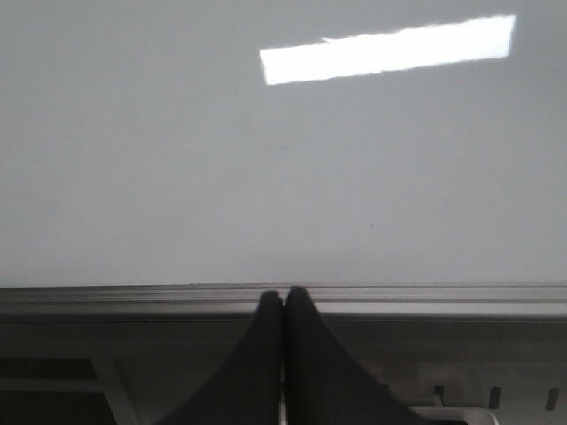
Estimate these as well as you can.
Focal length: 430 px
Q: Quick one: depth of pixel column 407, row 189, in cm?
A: 26 cm.
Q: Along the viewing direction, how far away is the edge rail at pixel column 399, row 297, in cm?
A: It's roughly 25 cm from the lens.
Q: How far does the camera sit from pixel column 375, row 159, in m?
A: About 0.27 m from the camera.
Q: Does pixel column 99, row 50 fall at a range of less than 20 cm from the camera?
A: No
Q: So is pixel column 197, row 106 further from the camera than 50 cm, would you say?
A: No
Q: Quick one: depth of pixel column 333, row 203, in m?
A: The camera is 0.27 m from pixel column 333, row 203.
